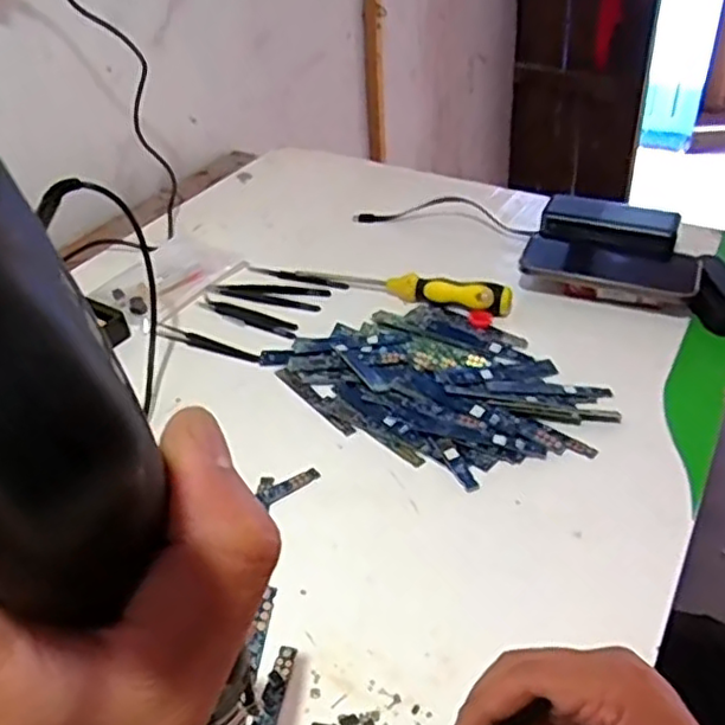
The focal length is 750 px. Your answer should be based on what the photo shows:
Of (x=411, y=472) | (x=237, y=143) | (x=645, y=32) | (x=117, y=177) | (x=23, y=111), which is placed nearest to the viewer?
(x=411, y=472)

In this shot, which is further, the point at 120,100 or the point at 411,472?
the point at 120,100

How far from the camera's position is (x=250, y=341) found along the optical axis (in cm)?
65.9

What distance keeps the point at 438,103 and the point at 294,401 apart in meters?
1.149

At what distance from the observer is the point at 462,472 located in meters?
0.529

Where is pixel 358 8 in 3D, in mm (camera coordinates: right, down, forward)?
(-7, -585, 1236)

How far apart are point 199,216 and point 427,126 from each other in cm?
84.6

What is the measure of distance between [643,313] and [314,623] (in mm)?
407

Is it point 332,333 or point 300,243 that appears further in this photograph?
point 300,243

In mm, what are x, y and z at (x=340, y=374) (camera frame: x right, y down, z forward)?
(-18, 10, 610)

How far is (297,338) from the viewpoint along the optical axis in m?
0.650

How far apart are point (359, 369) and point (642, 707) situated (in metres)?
0.351

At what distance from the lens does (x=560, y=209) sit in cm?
74.1

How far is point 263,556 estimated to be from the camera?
5.65 inches

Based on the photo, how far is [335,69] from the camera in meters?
1.243

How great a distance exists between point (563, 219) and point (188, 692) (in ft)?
2.178

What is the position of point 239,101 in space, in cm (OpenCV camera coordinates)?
(-17.9, -38.0, 108.9)

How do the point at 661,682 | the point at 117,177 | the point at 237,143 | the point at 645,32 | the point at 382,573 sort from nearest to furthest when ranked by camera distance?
the point at 661,682, the point at 382,573, the point at 117,177, the point at 237,143, the point at 645,32

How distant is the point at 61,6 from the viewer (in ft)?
2.574

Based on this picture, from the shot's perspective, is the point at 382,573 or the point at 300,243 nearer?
the point at 382,573

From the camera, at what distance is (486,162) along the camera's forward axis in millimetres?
1773

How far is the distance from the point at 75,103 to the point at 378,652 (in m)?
0.691

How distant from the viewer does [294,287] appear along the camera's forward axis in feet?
2.362
